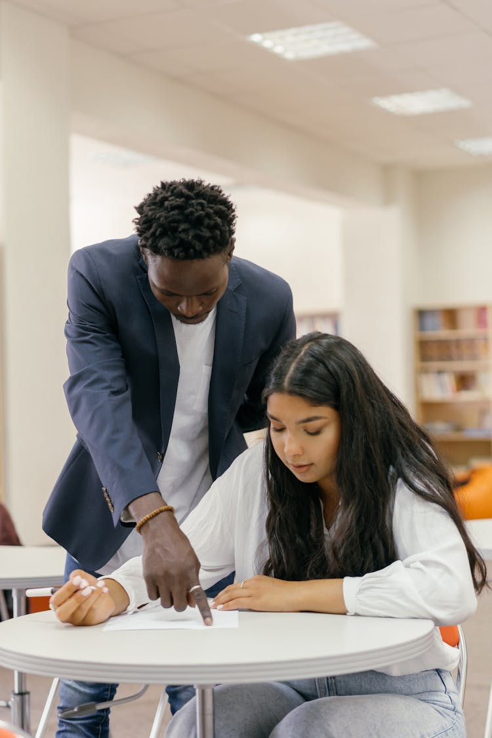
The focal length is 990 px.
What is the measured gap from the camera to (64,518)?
2.10 m

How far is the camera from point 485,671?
165 inches

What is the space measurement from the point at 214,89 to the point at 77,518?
5.56 meters

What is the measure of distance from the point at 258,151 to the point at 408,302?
289 centimetres

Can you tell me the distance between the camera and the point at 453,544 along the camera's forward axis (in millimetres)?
1669

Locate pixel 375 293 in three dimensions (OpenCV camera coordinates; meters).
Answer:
(1.31, -0.76, 9.98)

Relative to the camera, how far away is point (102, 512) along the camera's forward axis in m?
2.08

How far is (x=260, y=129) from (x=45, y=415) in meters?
3.50

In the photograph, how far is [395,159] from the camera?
31.7 feet

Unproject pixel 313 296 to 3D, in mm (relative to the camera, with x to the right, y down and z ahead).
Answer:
(764, -819, 11133)

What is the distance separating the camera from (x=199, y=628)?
5.25 feet

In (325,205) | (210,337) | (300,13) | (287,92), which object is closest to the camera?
(210,337)

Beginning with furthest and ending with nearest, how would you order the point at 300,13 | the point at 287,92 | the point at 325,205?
1. the point at 325,205
2. the point at 287,92
3. the point at 300,13

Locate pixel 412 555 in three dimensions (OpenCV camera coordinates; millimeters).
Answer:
(287, 320, 1699)

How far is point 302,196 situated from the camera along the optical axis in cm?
897

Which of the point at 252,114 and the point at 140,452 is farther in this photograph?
the point at 252,114

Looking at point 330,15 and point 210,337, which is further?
point 330,15

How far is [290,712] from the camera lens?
5.52 feet

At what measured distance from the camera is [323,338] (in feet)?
6.11

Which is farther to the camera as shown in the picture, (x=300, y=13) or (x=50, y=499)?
(x=300, y=13)

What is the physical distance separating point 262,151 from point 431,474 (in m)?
6.45

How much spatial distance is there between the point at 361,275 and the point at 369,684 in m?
8.51

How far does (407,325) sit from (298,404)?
8408mm
